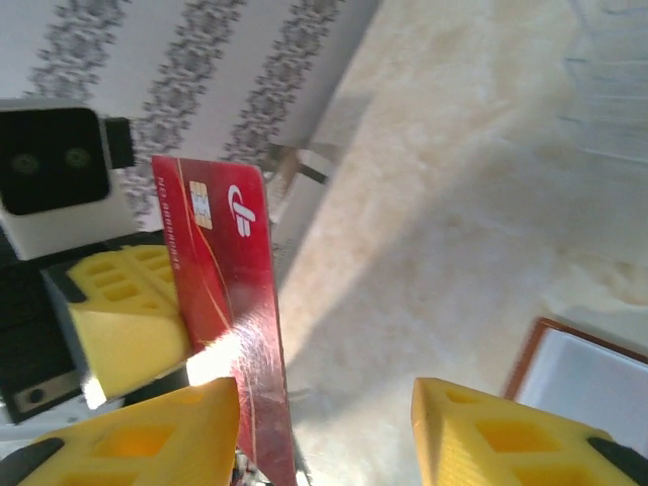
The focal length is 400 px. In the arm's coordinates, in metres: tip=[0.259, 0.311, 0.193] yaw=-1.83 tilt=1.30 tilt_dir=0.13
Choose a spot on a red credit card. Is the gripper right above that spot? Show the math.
Red credit card: at (213, 201)
Where the gripper would land: (326, 397)
Error right in the picture ≈ 0.010 m (as if seen from straight overhead; perspective puts the point's pixel left of the landing spot)
Error up in the picture ≈ 0.034 m
Picture right, in the arm's axes = (cos(yaw), sin(yaw)) = (cos(-1.83), sin(-1.83)) = (-0.256, -0.967)
Picture up, in the arm's axes = (-sin(yaw), cos(yaw)) = (0.967, -0.256)
Move = error right × picture right + error up × picture up = 0.010 × (-0.256, -0.967) + 0.034 × (0.967, -0.256) = (0.030, -0.018) m
Goal = tip + move = (0.259, 0.311) + (0.030, -0.018) = (0.289, 0.293) m
Length of the move = √(0.030² + (-0.018)²) = 0.035 m
Lined up (within 0.02 m)? 0.035 ≥ 0.02, so no
